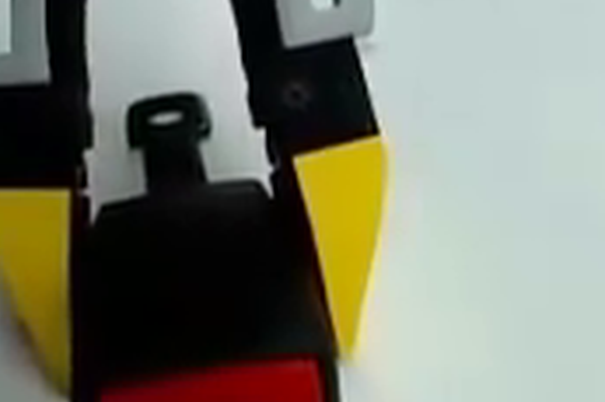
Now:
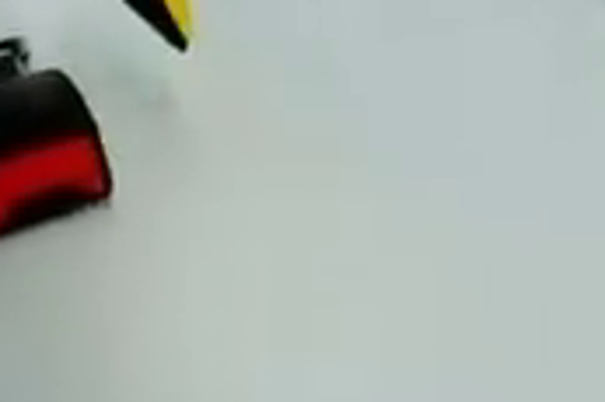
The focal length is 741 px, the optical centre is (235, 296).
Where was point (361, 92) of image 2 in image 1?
out of view
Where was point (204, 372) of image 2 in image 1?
out of view
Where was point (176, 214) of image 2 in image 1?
out of view
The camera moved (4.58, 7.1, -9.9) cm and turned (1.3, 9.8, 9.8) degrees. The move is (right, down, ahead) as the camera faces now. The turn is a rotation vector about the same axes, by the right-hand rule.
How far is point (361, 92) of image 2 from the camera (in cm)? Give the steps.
Match in image 1: out of view, so can't triangulate
Estimated depth ≈ 29.6 cm
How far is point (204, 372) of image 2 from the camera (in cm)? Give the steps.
Match in image 1: out of view, so can't triangulate
Estimated depth ≈ 19.6 cm
